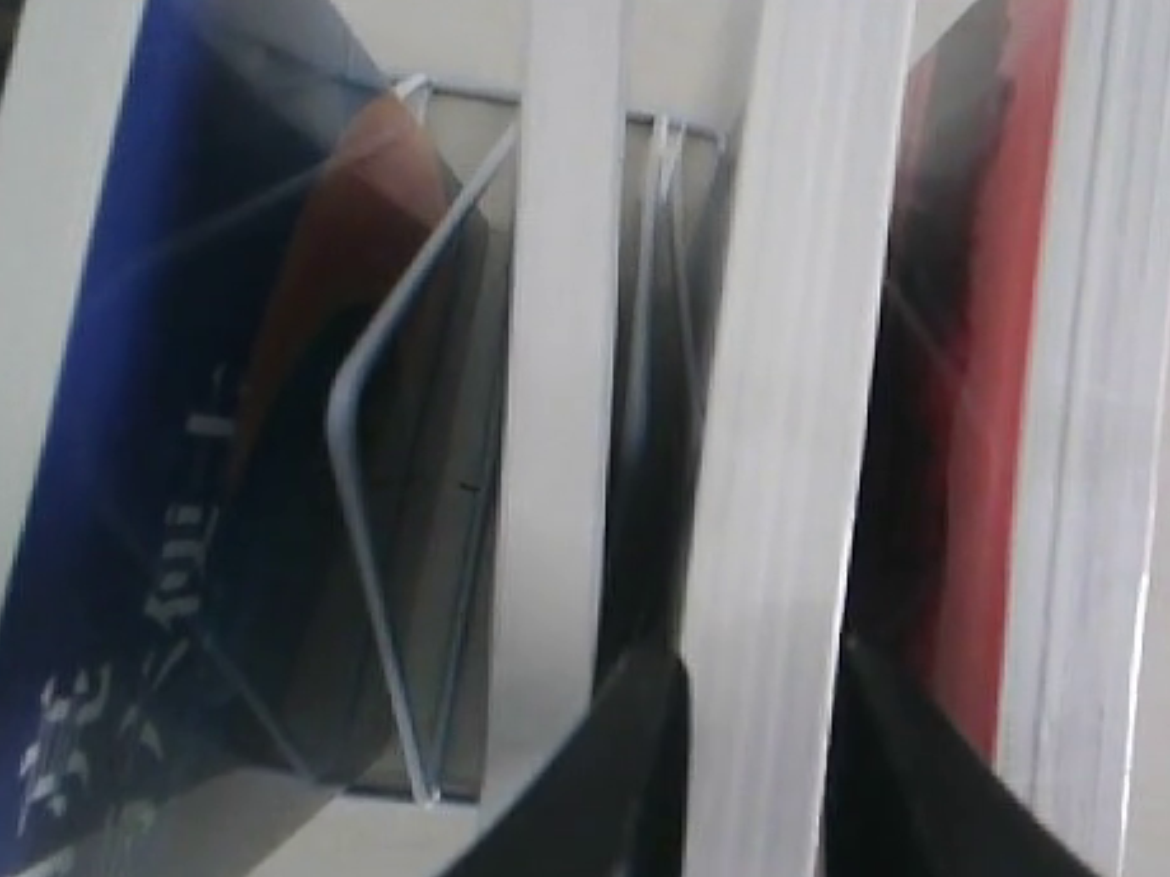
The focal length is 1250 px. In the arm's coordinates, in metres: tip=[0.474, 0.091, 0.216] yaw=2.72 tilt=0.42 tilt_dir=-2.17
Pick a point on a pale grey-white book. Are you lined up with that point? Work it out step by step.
Pale grey-white book: at (817, 222)
Where the gripper would land: (757, 704)
Error right in the picture ≈ 0.006 m
Error up in the picture ≈ 0.052 m
Picture right, in the arm's axes = (cos(yaw), sin(yaw)) = (cos(2.72), sin(2.72)) = (-0.912, 0.409)
Picture up, in the arm's axes = (-sin(yaw), cos(yaw)) = (-0.409, -0.912)
Move = error right × picture right + error up × picture up = 0.006 × (-0.912, 0.409) + 0.052 × (-0.409, -0.912) = (-0.027, -0.045) m
Goal = tip + move = (0.474, 0.091) + (-0.027, -0.045) = (0.447, 0.046) m
Distance to move = √((-0.027)² + (-0.045)²) = 0.052 m
Lined up (within 0.02 m)? 0.052 ≥ 0.02, so no
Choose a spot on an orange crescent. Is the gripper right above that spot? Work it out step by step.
Orange crescent: at (347, 204)
Where the gripper would land: (757, 704)
Error right in the picture ≈ -0.064 m
Error up in the picture ≈ 0.069 m
Picture right, in the arm's axes = (cos(yaw), sin(yaw)) = (cos(2.72), sin(2.72)) = (-0.912, 0.409)
Picture up, in the arm's axes = (-sin(yaw), cos(yaw)) = (-0.409, -0.912)
Move = error right × picture right + error up × picture up = -0.064 × (-0.912, 0.409) + 0.069 × (-0.409, -0.912) = (0.030, -0.089) m
Goal = tip + move = (0.474, 0.091) + (0.030, -0.089) = (0.504, 0.002) m
Distance to move = √(0.030² + (-0.089)²) = 0.094 m
Lined up (within 0.02 m)? 0.094 ≥ 0.02, so no
